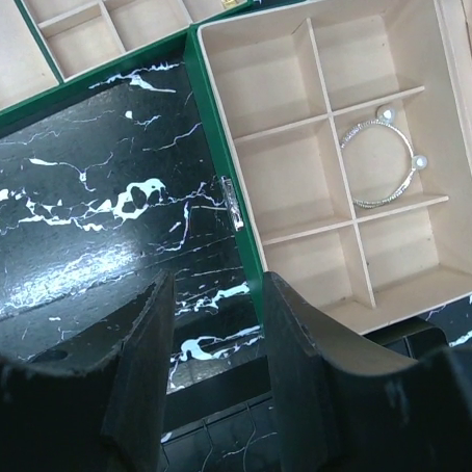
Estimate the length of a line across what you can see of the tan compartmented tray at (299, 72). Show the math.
Real span: about 22.3 cm
Opposite edges: (325, 0), (396, 320)
Span in pixels = sqrt((396 - 325)^2 + (320 - 0)^2) = 328 px
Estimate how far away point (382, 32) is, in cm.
32.6
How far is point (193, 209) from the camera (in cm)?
31.7
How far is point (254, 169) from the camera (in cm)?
31.7
